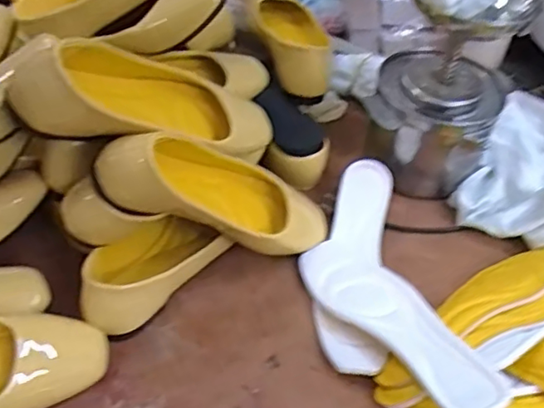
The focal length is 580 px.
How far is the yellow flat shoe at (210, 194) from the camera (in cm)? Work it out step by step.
Opposite edges: (97, 157), (327, 231)
Real span across the line of sight ≈ 21.9 cm
Apparent span = √((327 − 97)² + (231 − 157)²) = 242 px
Depth = focal length × real span ÷ apparent span = 580 × 21.9 ÷ 242 = 52.5 cm
